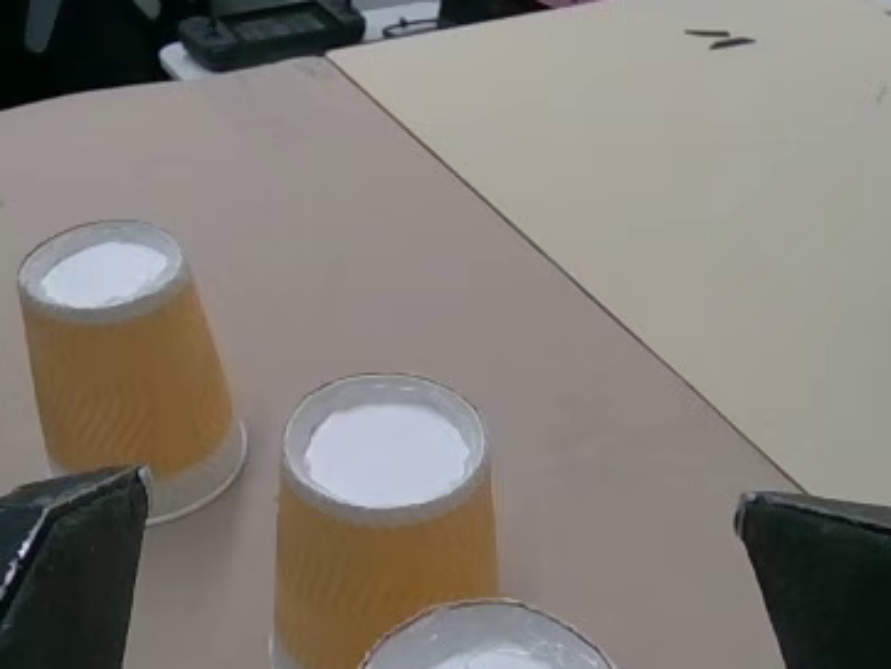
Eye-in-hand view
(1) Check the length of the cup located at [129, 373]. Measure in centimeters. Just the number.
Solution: 10.0
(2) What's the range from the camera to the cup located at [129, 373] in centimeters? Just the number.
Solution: 29.8
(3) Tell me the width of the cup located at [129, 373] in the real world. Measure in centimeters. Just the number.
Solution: 6.0
